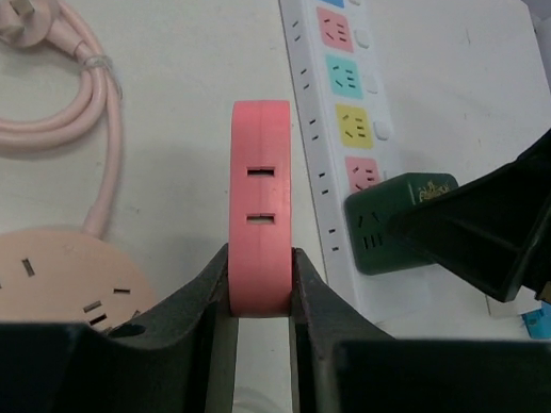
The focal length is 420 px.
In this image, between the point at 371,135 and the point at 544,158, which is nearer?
the point at 544,158

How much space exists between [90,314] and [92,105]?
110 mm

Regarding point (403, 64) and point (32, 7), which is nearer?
point (32, 7)

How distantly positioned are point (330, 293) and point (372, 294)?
0.198m

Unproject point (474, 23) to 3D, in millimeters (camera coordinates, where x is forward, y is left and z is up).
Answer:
(569, -277, 254)

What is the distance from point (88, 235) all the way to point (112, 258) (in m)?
0.015

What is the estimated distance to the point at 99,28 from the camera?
0.825ft

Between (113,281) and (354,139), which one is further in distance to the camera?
(354,139)

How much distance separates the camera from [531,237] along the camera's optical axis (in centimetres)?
17.9

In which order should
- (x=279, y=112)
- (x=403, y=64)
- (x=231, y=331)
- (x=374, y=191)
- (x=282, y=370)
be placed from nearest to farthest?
1. (x=282, y=370)
2. (x=231, y=331)
3. (x=279, y=112)
4. (x=374, y=191)
5. (x=403, y=64)

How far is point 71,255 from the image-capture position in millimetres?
186

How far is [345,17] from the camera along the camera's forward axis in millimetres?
346

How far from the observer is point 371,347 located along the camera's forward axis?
0.033 m

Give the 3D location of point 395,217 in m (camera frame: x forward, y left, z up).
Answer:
(0.242, -0.070, -0.007)

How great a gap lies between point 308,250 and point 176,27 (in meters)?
0.179

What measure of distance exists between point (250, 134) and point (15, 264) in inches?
4.92

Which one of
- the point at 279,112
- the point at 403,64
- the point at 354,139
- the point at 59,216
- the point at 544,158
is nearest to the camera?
the point at 279,112

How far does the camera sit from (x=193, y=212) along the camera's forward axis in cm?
25.6

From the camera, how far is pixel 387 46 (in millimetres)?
426

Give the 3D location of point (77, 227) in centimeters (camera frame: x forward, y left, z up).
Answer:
(21.7, 10.2, -1.1)

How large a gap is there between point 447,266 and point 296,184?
131mm

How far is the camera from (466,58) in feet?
1.727

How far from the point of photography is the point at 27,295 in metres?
0.173
